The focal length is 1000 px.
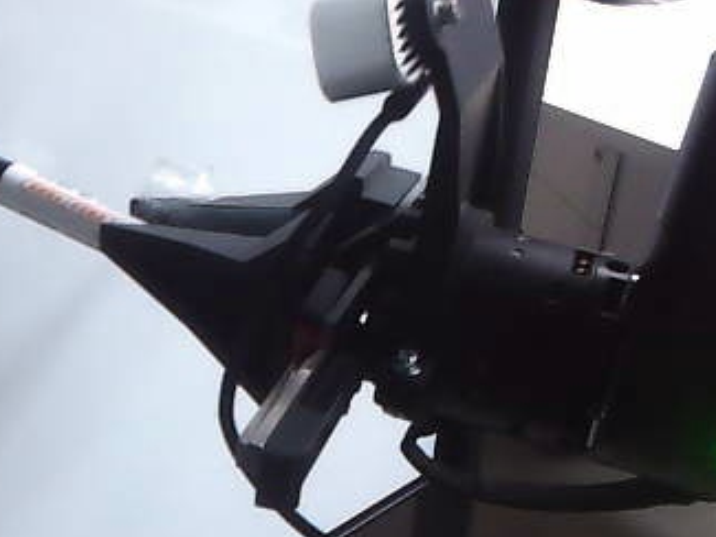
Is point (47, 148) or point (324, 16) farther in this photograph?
point (47, 148)

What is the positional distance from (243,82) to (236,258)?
19.8 centimetres

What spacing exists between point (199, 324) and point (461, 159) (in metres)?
0.09

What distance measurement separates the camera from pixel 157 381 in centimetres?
48.9

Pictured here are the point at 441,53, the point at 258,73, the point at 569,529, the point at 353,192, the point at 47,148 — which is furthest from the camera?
the point at 569,529

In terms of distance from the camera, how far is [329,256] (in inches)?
10.84

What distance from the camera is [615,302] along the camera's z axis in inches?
10.52

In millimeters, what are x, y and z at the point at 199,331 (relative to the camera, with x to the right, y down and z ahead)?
(-46, 18, 288)

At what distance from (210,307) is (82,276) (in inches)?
6.51

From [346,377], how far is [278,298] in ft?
0.10

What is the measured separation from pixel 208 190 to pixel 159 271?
0.583ft

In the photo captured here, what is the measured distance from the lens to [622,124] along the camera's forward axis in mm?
1158

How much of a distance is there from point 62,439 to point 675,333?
1.007 ft

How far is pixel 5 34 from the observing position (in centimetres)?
36.3

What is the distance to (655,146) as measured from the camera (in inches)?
43.95

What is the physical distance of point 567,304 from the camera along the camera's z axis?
26.5 centimetres

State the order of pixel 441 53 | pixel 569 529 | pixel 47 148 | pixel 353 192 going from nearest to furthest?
pixel 441 53, pixel 353 192, pixel 47 148, pixel 569 529

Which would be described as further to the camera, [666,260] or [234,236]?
[234,236]

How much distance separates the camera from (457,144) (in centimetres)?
25.2

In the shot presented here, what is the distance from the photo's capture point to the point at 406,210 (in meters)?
0.28

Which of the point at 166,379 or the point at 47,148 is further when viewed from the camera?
the point at 166,379

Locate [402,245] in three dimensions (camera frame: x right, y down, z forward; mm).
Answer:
(12, -6, 275)

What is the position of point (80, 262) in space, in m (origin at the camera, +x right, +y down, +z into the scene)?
(-0.121, -0.003, 0.427)
